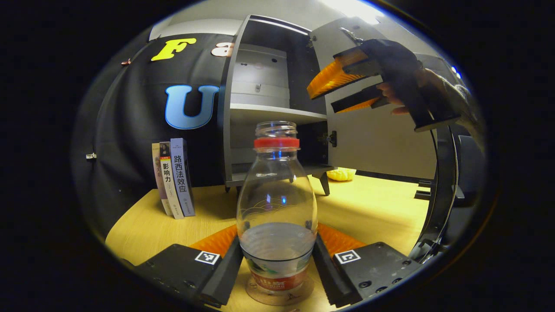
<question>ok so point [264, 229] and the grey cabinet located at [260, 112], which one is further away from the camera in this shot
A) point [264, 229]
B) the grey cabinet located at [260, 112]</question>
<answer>B</answer>
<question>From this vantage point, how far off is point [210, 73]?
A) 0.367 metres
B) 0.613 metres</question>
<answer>B</answer>
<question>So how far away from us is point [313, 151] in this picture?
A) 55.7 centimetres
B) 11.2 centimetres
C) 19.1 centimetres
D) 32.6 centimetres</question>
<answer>A</answer>
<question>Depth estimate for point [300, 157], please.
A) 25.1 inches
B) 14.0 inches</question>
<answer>A</answer>
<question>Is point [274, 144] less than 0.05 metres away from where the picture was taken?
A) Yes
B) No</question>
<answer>B</answer>
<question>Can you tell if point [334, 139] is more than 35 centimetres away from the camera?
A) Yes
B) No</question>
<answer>A</answer>
